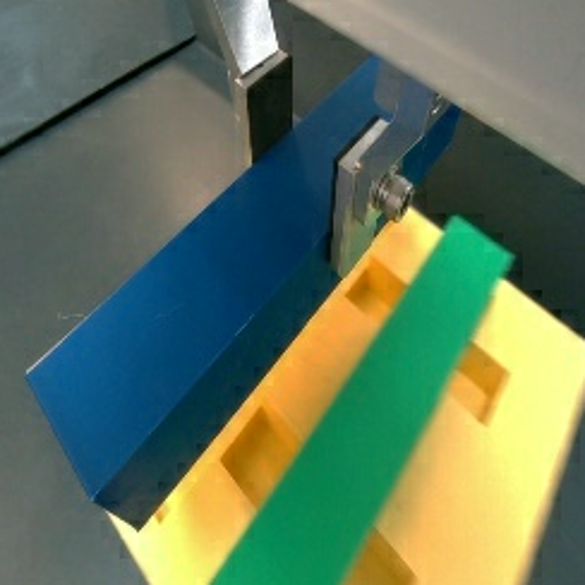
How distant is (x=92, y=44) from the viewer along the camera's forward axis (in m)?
0.39

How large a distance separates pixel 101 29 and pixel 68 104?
0.240ft

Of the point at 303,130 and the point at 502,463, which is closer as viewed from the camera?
the point at 303,130

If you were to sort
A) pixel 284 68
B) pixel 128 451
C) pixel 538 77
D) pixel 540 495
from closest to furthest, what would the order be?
pixel 538 77 → pixel 128 451 → pixel 284 68 → pixel 540 495

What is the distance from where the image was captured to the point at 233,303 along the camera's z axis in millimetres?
113

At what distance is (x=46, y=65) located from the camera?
1.198 ft

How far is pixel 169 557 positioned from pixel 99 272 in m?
0.19

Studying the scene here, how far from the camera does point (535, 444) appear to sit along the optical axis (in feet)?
0.63

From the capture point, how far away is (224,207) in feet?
0.42

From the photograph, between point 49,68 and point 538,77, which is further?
point 49,68

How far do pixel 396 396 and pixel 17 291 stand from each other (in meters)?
0.28

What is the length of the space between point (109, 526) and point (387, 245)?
0.700 feet

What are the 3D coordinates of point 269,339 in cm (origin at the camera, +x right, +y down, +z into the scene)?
(-0.8, 1.2, 12.4)

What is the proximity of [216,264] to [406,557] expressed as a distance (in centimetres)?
13.0

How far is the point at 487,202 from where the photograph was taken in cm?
28.8

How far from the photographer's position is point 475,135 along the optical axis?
0.27m

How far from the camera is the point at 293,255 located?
0.396ft

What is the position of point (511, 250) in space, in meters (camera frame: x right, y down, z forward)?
(0.171, -0.025, 0.293)

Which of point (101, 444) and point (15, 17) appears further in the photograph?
point (15, 17)

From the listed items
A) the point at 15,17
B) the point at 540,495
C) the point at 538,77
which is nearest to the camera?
the point at 538,77

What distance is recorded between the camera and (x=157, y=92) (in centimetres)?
40.4

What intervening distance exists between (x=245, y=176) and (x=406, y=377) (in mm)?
102

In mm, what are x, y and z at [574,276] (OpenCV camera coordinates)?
(202, -8, 270)
